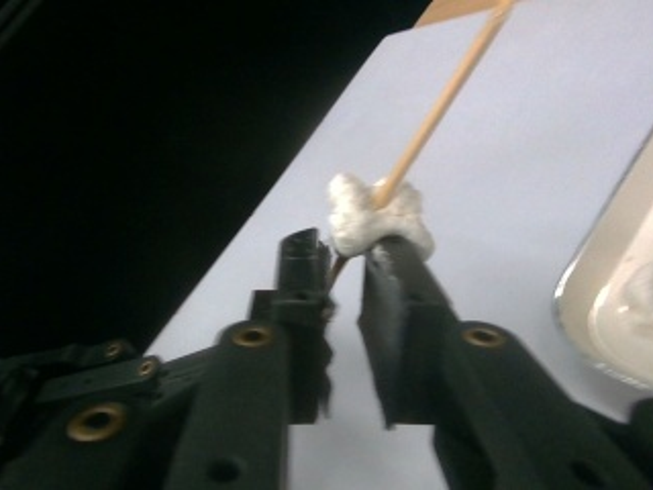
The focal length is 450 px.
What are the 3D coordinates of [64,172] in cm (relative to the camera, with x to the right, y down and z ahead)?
(-53.8, -14.9, 87.1)

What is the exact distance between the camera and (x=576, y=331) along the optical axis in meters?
0.180

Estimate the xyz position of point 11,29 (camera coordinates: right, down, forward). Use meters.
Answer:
(-0.593, -0.406, 0.789)

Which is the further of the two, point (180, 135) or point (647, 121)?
point (180, 135)

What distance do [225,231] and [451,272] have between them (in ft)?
2.654

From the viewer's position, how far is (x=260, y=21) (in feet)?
3.072

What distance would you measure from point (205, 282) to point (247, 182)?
0.598 m

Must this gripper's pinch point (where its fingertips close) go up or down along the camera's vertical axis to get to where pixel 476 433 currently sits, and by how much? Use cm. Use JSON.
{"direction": "down", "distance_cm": 1.7}

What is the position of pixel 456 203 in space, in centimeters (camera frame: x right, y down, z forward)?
(8.0, -2.6, 28.2)

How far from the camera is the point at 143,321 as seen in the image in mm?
1010

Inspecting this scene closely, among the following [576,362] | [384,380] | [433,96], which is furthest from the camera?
[433,96]

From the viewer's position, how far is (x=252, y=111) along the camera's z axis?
38.21 inches

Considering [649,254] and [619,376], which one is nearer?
[619,376]

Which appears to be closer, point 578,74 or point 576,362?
point 576,362

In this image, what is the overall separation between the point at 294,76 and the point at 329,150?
625 mm

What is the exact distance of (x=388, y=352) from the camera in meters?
0.087

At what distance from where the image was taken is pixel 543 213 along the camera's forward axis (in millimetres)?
237

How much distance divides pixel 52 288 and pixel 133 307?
17.4 cm

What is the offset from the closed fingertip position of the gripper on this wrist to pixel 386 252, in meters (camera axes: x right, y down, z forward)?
(0.012, -0.005, -0.015)

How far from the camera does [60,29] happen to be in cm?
81.9

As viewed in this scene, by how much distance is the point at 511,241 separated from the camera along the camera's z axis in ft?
0.786

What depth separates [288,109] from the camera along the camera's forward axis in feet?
3.268

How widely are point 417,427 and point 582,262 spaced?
10.4 centimetres

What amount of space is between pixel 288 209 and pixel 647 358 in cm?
30.0

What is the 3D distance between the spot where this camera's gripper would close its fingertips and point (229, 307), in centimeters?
28.7

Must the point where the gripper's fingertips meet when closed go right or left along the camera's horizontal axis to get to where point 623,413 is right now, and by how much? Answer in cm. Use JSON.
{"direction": "right", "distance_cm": 10.6}

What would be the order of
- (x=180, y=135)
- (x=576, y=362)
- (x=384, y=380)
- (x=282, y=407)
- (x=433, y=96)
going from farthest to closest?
(x=180, y=135) → (x=433, y=96) → (x=576, y=362) → (x=384, y=380) → (x=282, y=407)
